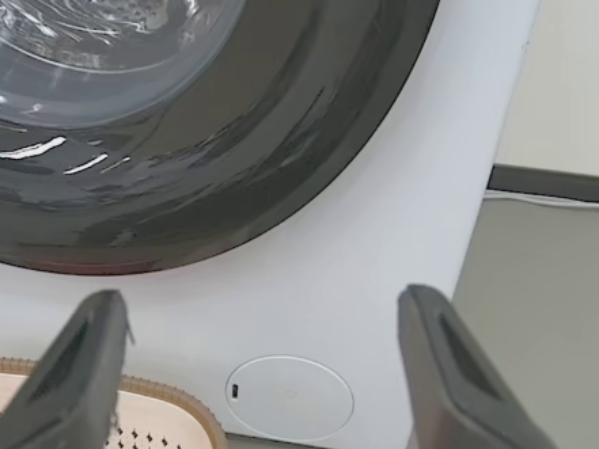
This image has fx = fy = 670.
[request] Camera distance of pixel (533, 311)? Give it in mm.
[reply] 809 millimetres
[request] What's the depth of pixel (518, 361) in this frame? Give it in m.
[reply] 0.736 metres
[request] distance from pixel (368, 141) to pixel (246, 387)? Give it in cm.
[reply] 26.6 centimetres
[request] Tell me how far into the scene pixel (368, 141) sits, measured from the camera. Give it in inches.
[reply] 16.5 inches
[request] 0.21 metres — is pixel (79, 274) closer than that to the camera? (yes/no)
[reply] no
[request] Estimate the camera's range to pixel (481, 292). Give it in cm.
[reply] 83.9 centimetres
